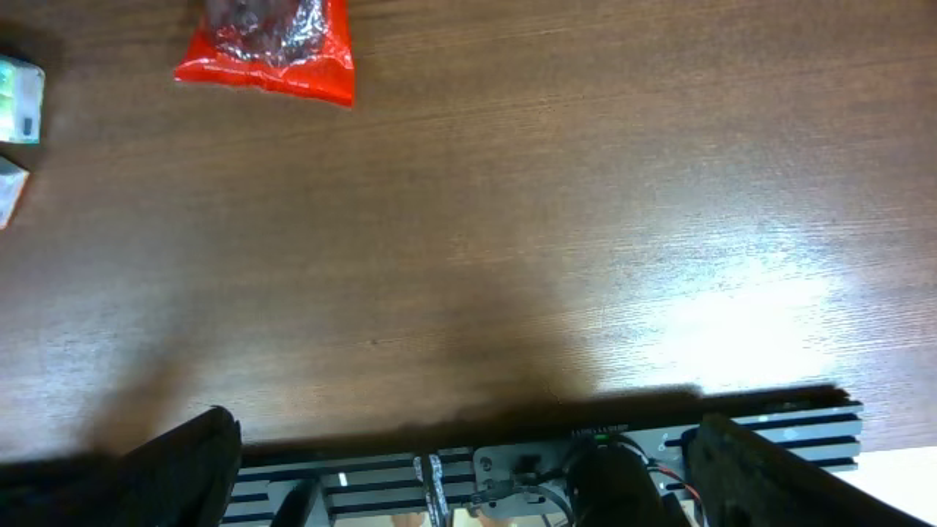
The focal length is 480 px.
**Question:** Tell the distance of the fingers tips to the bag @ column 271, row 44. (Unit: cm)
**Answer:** 29.3 cm

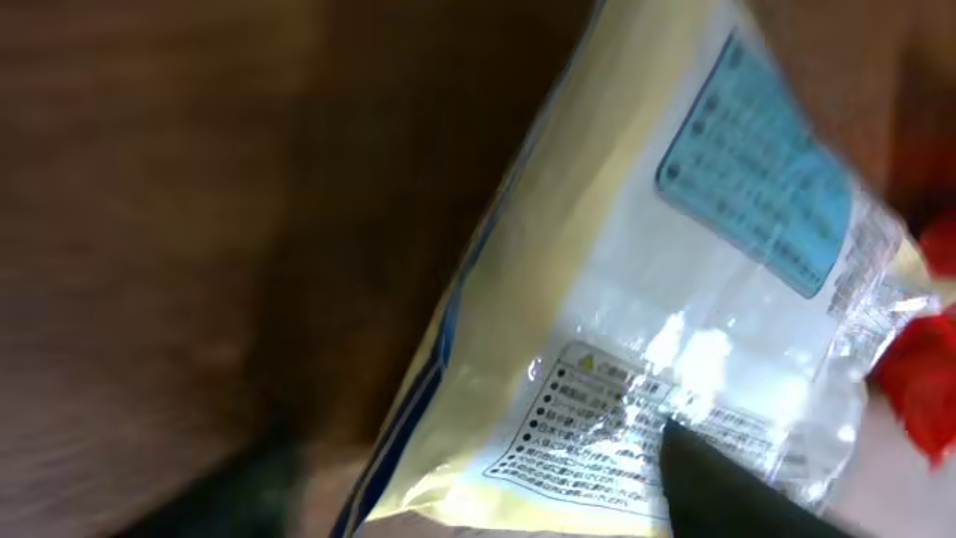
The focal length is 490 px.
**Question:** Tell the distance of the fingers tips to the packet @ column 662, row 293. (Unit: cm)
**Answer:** 4.9 cm

